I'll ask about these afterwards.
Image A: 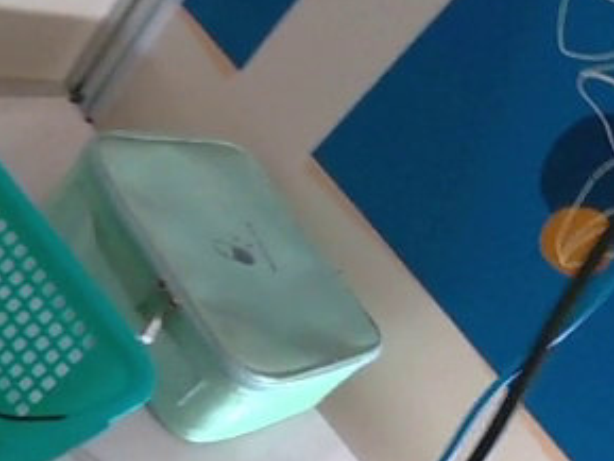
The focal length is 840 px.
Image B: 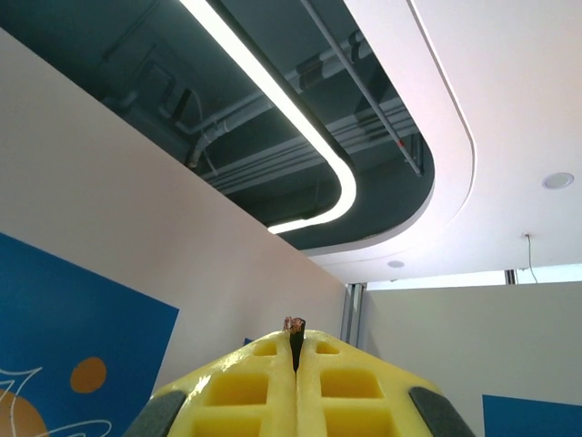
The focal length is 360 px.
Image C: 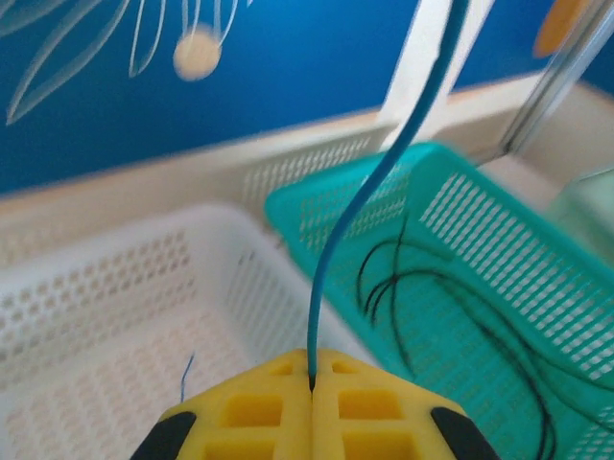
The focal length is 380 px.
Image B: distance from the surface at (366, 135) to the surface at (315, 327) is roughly 187.4 cm
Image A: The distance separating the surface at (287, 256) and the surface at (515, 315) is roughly 21.0 cm.
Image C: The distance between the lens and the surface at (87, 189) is 30.0 cm.
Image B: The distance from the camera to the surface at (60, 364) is 34.5 cm.
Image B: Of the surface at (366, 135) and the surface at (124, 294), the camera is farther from the surface at (366, 135).
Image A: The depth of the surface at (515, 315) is 75.2 cm.
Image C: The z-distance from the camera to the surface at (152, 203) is 34.6 cm.
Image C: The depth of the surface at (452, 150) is 45.1 cm.
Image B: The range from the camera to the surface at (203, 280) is 49.6 cm.
